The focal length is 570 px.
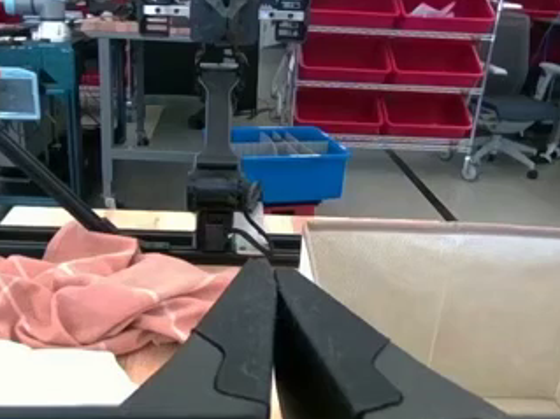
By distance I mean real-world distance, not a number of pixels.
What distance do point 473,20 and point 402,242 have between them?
3125mm

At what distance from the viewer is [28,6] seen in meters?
2.641

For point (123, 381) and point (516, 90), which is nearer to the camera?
point (123, 381)

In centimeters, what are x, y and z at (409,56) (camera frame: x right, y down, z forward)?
(74.3, -88.9, 337.5)

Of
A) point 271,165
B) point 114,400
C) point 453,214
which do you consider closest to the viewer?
point 114,400

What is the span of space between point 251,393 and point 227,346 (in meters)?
0.011

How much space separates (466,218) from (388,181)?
0.550 meters

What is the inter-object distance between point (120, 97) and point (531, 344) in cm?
259.8

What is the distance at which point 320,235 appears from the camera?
51.2cm

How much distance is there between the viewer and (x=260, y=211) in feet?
3.016

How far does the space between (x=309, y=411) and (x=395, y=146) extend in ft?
11.664

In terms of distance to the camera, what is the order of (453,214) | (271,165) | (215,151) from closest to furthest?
(215,151), (271,165), (453,214)

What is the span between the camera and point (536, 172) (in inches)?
145.23

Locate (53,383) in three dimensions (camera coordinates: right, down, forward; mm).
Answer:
(-209, 160, 510)

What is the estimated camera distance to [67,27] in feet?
8.661

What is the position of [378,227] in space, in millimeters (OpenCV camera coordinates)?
(85, 15, 520)

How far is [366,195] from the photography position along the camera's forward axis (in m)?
3.275

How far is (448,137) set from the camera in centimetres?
356.4

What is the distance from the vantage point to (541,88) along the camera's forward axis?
12.419ft

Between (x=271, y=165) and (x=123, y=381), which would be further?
(x=271, y=165)

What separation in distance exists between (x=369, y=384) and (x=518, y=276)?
522 mm

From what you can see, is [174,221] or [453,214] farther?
[453,214]

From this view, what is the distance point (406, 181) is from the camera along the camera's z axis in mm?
3529
